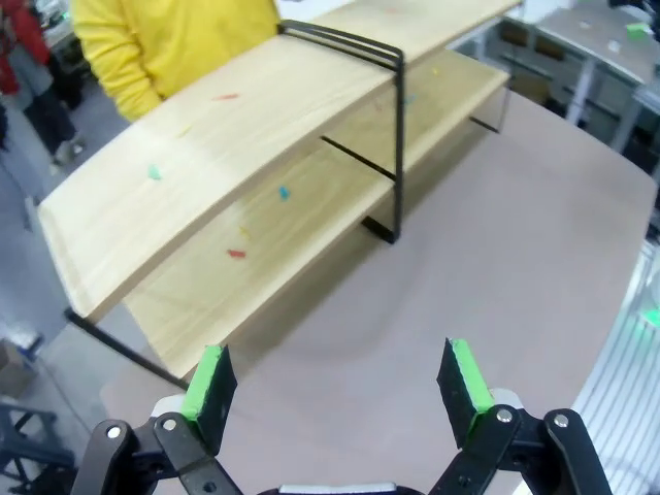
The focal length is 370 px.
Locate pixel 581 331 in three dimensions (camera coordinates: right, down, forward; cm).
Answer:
(42.9, 13.4, 52.9)

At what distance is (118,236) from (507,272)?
59.2 centimetres

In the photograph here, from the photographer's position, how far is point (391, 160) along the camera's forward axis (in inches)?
21.83

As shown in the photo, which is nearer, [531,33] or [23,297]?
[23,297]

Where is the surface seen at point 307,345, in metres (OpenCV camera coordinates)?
(-0.035, 0.148, 0.583)

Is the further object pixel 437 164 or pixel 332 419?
pixel 437 164

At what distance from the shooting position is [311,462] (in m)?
0.483

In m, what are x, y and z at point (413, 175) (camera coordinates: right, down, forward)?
(0.171, -0.159, 0.746)

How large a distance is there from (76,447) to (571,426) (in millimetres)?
1783

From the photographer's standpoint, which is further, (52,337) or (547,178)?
(52,337)

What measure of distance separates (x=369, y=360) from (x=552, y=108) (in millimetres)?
1978

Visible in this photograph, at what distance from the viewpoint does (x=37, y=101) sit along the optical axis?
1694mm

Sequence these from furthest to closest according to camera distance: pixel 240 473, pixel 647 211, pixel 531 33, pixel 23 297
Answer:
pixel 531 33
pixel 23 297
pixel 647 211
pixel 240 473

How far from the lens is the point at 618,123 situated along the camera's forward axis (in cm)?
175.0

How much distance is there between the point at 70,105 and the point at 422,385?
3.438 metres

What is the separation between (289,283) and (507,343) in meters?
0.360

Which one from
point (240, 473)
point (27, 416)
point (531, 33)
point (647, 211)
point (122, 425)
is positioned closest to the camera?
point (122, 425)

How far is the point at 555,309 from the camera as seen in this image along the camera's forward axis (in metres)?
0.557

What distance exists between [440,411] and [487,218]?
373mm

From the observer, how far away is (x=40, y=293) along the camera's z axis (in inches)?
64.29

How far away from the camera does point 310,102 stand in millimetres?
365

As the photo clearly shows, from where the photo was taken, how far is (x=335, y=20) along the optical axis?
1.572 ft

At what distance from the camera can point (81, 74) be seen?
278.2cm
